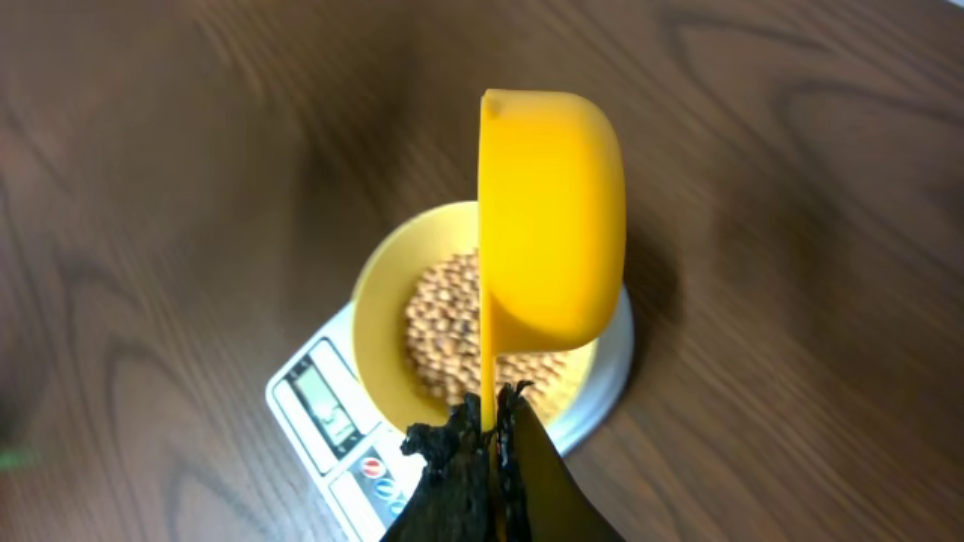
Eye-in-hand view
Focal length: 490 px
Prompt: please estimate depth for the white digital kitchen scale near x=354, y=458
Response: about 29.0 cm

